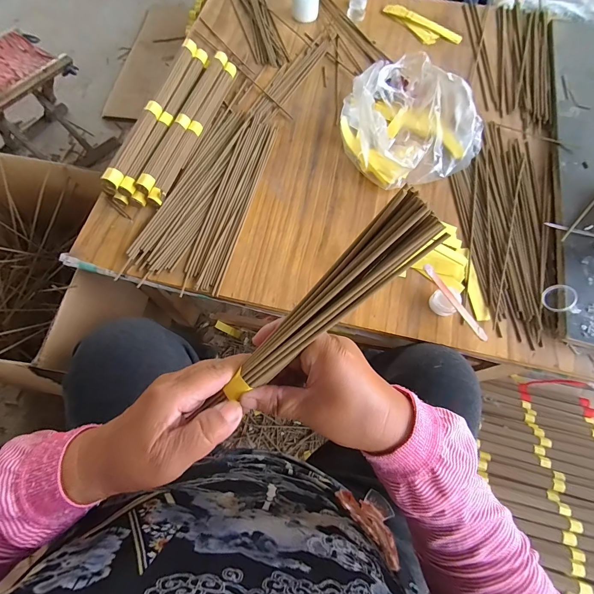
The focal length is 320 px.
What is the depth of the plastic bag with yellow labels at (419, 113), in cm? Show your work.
Opposite edges: (339, 123), (483, 123)
True size ~ 23.2 cm
Size in the image = 483 - 339 = 144 px
Depth = focal length * true size / size in the image = 320 * 23.2 / 144 = 51.6 cm
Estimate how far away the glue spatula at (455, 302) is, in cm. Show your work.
Opposite edges: (424, 266), (487, 340)
True size ~ 13.1 cm
Size in the image = sqrt((487 - 424)**2 + (340 - 266)**2) = 97 px
Depth = focal length * true size / size in the image = 320 * 13.1 / 97 = 43.2 cm
